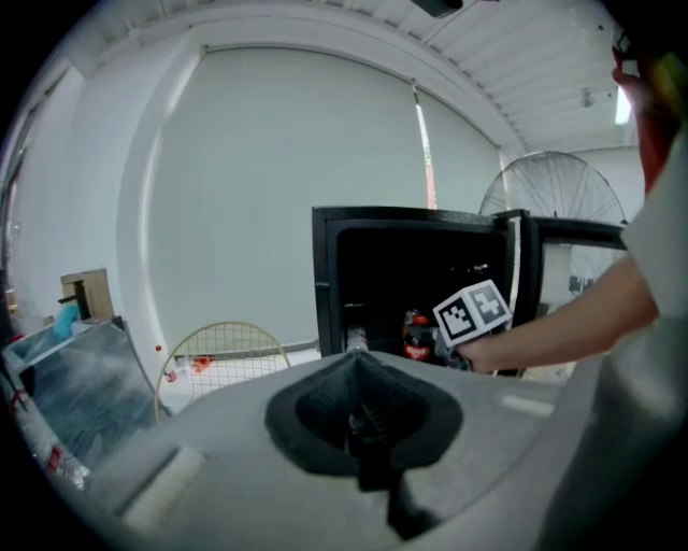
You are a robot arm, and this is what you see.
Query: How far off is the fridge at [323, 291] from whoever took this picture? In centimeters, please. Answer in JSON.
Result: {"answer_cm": 21.0}
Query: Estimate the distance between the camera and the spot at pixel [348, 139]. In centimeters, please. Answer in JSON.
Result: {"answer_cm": 81.8}
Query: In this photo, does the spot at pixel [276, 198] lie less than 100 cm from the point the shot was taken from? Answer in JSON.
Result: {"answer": true}
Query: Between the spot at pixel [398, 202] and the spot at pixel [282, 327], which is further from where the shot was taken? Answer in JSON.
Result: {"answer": "spot at pixel [398, 202]"}
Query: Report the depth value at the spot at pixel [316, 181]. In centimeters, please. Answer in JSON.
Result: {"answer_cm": 79.9}
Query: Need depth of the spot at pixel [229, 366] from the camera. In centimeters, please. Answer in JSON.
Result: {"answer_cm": 73.5}
